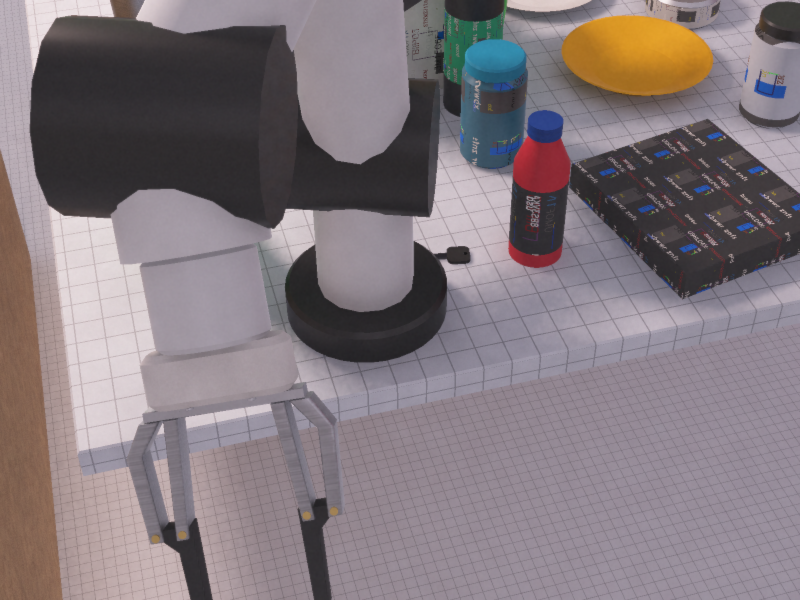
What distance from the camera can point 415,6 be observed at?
127.7cm

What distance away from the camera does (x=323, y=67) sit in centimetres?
83.4

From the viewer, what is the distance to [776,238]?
1.117 metres

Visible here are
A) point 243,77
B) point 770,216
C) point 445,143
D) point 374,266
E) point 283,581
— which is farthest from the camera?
point 283,581

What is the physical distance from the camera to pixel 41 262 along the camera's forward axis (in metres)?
2.187

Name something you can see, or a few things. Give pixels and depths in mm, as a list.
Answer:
- jar (773, 68): 1242 mm
- box (692, 206): 1152 mm

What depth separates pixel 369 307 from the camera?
104.3 centimetres

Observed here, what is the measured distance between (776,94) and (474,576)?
2.562ft

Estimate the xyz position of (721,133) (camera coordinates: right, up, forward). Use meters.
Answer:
(0.319, 0.165, 1.237)

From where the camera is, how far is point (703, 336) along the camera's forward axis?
109.6 cm

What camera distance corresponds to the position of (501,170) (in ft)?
4.088

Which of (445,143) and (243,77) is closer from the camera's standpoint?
(243,77)

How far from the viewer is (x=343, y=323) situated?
103.5cm

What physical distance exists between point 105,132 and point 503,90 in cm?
62.4

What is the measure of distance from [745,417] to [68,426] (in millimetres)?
1033

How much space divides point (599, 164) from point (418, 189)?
0.324 metres

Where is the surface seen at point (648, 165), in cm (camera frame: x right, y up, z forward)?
(23.9, 12.9, 119.9)

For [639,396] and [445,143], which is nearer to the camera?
[445,143]
